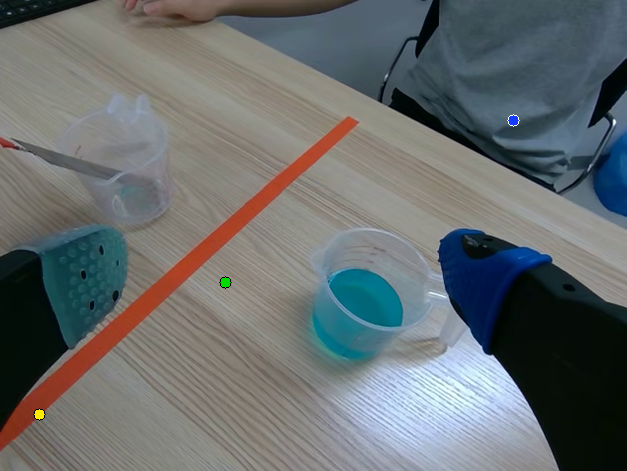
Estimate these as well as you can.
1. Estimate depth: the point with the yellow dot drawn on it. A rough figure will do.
around 29 cm
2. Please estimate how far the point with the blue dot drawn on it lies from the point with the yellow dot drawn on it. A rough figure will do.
around 79 cm
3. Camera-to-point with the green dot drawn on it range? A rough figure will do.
around 37 cm
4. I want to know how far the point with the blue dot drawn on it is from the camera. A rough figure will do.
around 70 cm
